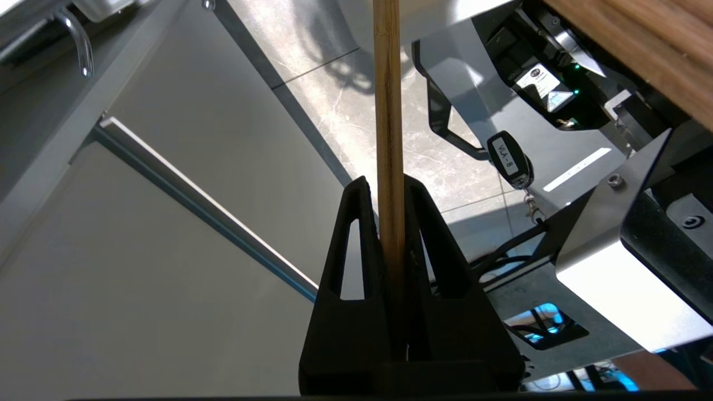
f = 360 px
The z-distance from the camera to the surface at (x=258, y=258) is 0.482 metres.
The depth of the surface at (x=304, y=189) exceeds that of the surface at (x=234, y=223) by 0.243 metres.
Straight-line distance, the surface at (x=213, y=272) to the surface at (x=234, y=223): 0.082 metres.
The distance from the camera to the surface at (x=311, y=241) is 0.656 metres.
The estimated depth of the surface at (x=213, y=272) from the camera is 0.398 metres.
In camera coordinates, the surface at (x=174, y=84) has a depth of 0.435 metres.
